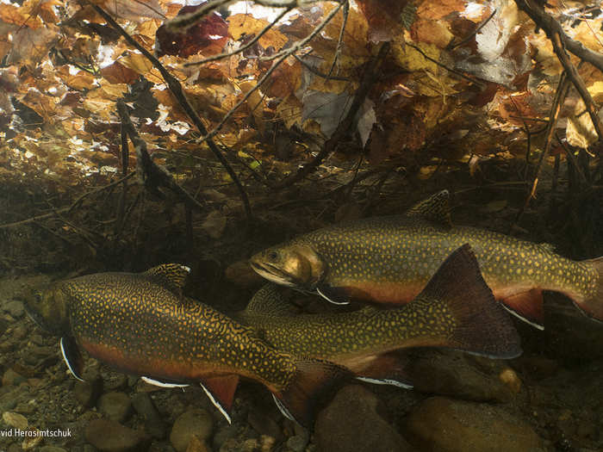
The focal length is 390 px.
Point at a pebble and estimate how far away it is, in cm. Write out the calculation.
Pixel: (468, 428)
Edges: (407, 421), (538, 436)
Size in the image = √((538 - 407)² + (436 - 421)²) = 132 px
Real size ≈ 12.3 cm
Depth = focal length · real size / size in the image = 390 · 12.3 / 132 = 36.3 cm
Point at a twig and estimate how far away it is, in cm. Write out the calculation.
Pixel: (183, 103)
Edges: (93, 3), (251, 219)
Size in the image = √((251 - 93)² + (219 - 3)²) = 268 px
Real size ≈ 31.3 cm
Depth = focal length · real size / size in the image = 390 · 31.3 / 268 = 45.5 cm
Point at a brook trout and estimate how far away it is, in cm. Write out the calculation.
Pixel: (175, 338)
Edges: (40, 294), (327, 390)
Size in the image = √((327 - 40)² + (390 - 294)²) = 303 px
Real size ≈ 32.8 cm
Depth = focal length · real size / size in the image = 390 · 32.8 / 303 = 42.2 cm
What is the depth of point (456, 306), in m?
0.358
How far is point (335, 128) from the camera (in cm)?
42.5
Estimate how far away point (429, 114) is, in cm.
42.2
